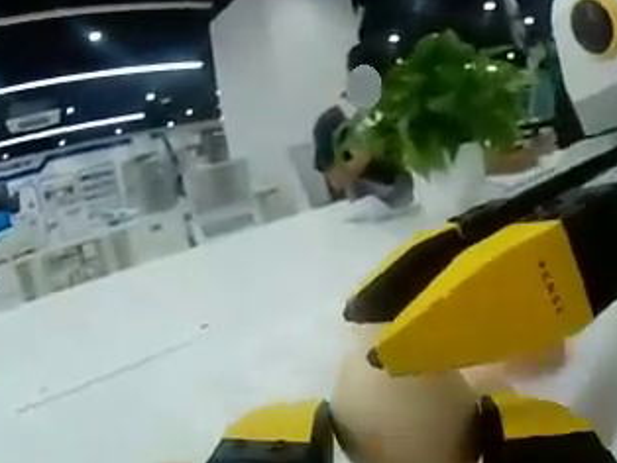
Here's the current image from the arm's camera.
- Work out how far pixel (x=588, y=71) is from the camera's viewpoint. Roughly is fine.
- About 5 inches
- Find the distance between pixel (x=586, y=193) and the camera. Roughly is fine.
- About 3 inches
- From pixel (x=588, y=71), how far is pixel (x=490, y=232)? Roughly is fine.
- About 3 inches
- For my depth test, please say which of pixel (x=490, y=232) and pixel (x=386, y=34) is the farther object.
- Pixel (x=386, y=34)
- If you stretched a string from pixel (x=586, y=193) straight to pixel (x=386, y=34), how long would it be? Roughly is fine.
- About 183 inches
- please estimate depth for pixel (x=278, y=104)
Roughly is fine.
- About 130 inches
